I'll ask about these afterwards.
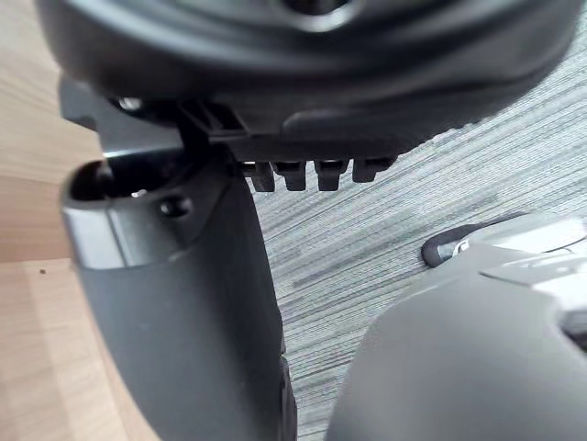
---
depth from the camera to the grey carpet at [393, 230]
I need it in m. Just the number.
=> 0.553
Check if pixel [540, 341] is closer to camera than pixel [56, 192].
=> yes
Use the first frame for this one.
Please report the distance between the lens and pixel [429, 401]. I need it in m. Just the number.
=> 0.098
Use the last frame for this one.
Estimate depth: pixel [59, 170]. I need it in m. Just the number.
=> 0.435
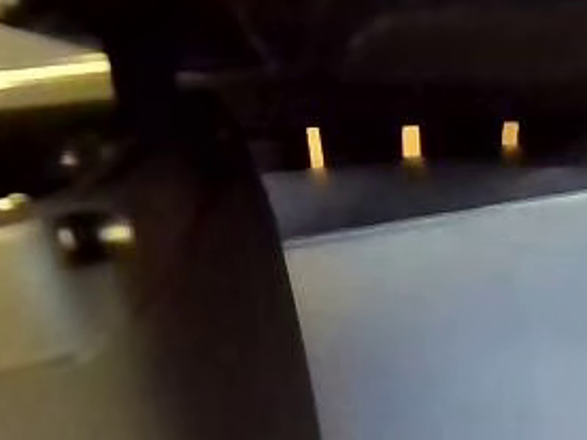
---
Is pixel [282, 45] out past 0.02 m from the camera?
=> yes
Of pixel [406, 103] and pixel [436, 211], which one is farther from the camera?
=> pixel [436, 211]
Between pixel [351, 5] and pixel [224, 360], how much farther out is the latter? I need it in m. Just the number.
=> 0.020
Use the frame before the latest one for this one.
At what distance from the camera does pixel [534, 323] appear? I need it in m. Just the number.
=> 0.111
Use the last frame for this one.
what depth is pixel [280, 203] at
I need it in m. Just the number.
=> 0.089
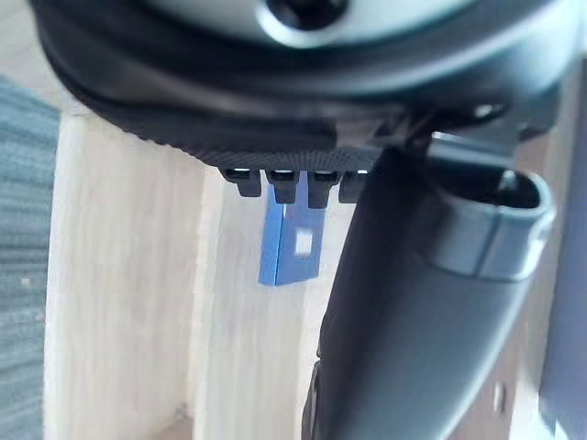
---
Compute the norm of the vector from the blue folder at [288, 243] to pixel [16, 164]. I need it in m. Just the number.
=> 0.553
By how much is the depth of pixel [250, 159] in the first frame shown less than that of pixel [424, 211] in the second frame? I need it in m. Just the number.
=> 0.027
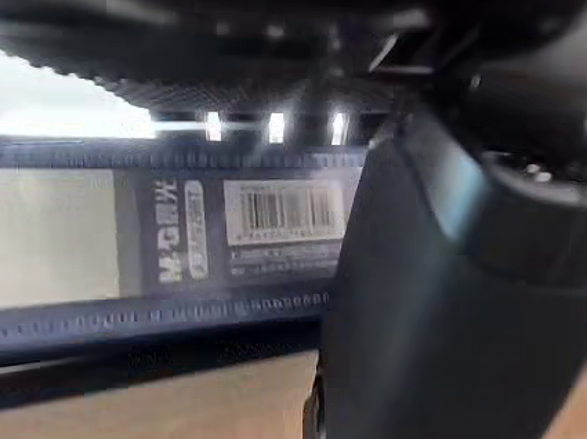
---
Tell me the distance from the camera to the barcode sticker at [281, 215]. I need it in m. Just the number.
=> 0.086
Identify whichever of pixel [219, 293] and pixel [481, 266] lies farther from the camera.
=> pixel [219, 293]
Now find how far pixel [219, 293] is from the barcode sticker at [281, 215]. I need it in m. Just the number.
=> 0.020
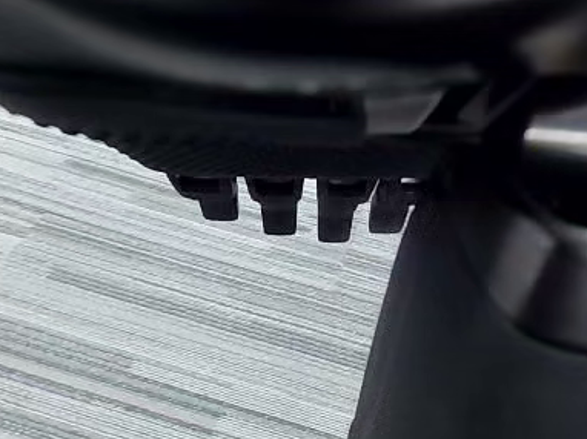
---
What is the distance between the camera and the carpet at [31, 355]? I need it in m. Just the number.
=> 0.587
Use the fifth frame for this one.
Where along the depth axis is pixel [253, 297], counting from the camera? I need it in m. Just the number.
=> 0.676
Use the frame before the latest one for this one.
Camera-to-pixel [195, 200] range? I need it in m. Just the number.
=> 0.081
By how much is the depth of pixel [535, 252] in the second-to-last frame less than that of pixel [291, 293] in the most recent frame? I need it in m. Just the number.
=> 0.643
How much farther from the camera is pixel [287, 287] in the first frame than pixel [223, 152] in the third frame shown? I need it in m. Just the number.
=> 0.564
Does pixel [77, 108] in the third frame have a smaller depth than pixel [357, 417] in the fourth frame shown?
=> no
